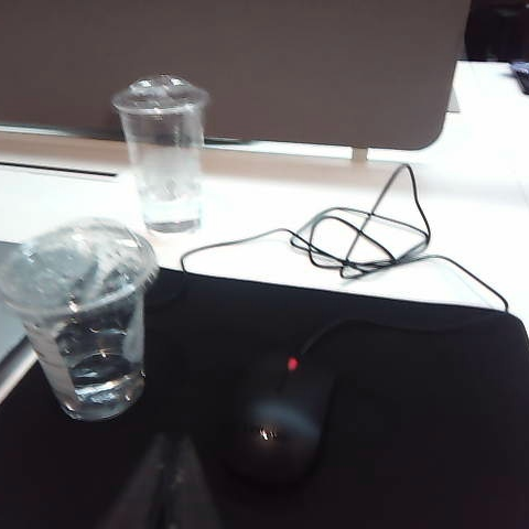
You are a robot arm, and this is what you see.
Q1. I need to center on the mouse at pixel (280, 413). Shift left or right?
A1. Right.

Q2. How much distance separates the camera from the mouse at pixel (280, 413)?
A2. Roughly 11.8 inches.

